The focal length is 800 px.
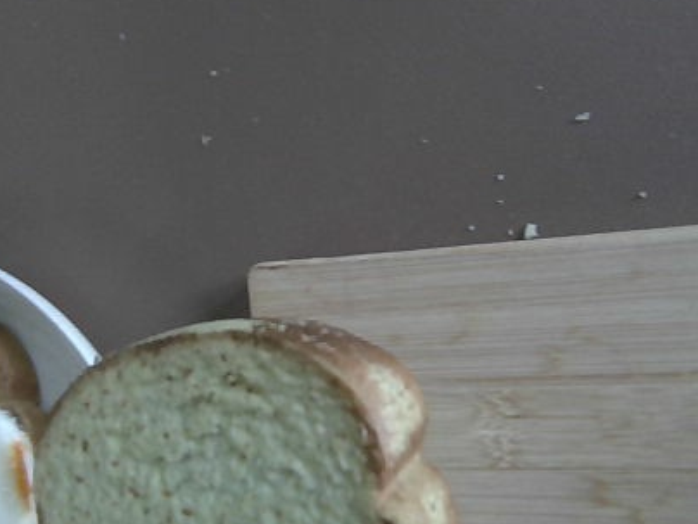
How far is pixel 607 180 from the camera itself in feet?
0.769

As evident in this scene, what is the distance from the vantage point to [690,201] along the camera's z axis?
0.228m

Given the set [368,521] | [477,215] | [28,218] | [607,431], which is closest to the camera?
[368,521]

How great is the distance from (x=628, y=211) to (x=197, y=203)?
138 millimetres

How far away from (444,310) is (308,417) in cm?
8.1

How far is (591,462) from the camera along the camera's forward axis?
0.216 m

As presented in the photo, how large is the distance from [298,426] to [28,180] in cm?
17.9

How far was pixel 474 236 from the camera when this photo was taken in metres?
0.245

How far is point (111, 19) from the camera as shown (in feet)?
0.918

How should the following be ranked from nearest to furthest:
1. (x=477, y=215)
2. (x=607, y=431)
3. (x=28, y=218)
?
(x=607, y=431), (x=477, y=215), (x=28, y=218)

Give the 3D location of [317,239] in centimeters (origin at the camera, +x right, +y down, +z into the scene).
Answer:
(-1.0, -0.7, 25.9)

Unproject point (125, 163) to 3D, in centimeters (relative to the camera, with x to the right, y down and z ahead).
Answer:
(-7.8, -3.4, 27.9)

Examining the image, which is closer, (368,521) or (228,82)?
(368,521)

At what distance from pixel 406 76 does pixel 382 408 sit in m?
0.128

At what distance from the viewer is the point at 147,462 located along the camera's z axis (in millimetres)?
175

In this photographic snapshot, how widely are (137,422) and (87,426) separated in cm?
1.5

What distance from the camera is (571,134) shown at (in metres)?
0.238

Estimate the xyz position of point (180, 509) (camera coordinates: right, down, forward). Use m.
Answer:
(-0.037, 0.054, 0.172)

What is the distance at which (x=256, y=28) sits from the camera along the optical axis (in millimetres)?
265

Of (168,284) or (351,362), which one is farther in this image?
(168,284)

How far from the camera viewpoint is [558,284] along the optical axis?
221mm

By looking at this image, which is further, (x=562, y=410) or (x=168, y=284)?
(x=168, y=284)

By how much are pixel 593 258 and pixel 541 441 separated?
5.2 cm
